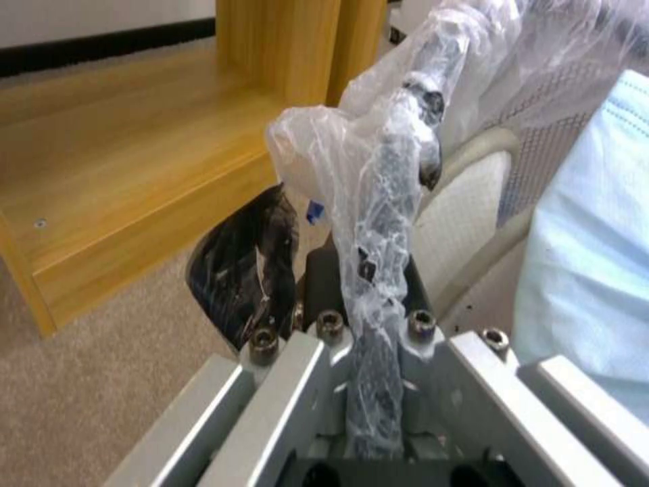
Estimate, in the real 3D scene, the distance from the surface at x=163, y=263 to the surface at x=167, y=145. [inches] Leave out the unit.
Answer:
7
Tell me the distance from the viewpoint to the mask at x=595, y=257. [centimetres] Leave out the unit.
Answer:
13
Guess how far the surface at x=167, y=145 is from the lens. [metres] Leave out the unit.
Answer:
0.61
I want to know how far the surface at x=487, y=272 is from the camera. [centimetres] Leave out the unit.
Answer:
16
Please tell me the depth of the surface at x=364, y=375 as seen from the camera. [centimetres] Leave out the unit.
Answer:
9
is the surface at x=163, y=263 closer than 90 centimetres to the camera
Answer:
yes
